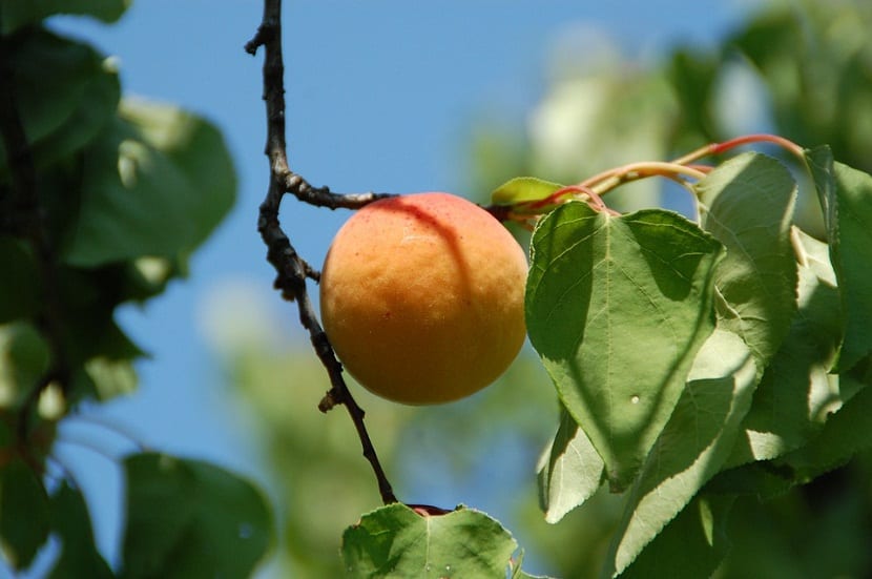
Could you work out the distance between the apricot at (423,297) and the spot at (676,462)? 0.066 m
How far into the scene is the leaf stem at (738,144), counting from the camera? 0.396 m
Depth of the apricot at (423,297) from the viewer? 0.358 m
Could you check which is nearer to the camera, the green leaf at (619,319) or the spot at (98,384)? The green leaf at (619,319)
